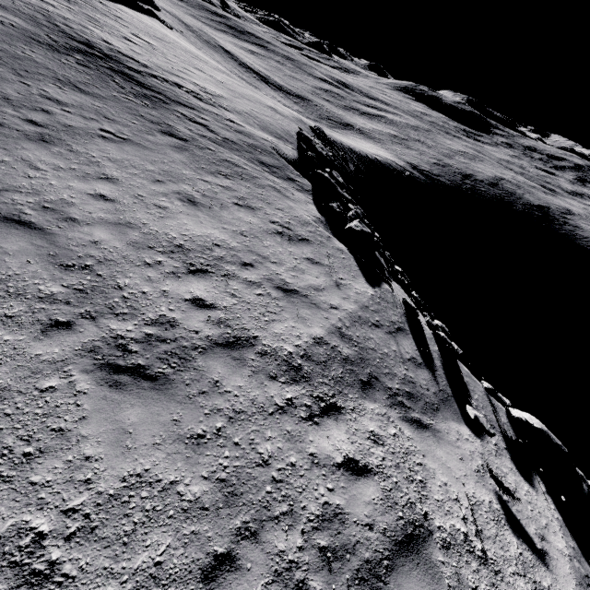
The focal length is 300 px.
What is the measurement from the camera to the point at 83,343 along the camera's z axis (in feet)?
15.2

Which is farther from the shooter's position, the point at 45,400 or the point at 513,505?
the point at 513,505

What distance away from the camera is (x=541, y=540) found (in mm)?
5527

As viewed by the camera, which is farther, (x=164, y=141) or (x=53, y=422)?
(x=164, y=141)

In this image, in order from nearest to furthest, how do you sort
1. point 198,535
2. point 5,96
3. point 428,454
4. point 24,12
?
point 198,535 → point 428,454 → point 5,96 → point 24,12

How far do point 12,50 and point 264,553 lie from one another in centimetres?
1839

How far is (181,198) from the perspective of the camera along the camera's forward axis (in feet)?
28.7

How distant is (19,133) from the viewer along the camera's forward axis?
8.09 metres

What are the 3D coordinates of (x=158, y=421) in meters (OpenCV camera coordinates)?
(-1.95, 1.81, 4.20)

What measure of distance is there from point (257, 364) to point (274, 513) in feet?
7.52

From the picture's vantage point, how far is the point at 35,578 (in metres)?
2.84

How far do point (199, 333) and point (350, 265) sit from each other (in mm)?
5967

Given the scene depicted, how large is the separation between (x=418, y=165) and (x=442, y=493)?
73.1 metres

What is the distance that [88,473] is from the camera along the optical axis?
3537mm

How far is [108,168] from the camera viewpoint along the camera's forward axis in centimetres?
847

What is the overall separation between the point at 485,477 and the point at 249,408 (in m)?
5.31

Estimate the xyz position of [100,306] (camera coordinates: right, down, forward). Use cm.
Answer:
(-343, 20, 521)

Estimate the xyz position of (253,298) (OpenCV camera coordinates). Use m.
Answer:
(-0.95, 0.07, 6.84)

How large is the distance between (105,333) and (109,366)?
2.16ft

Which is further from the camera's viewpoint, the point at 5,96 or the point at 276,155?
the point at 276,155

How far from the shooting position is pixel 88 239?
6.24m

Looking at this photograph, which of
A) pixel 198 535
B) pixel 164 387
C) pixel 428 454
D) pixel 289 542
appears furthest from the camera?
pixel 428 454

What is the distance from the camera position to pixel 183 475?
3.86 metres
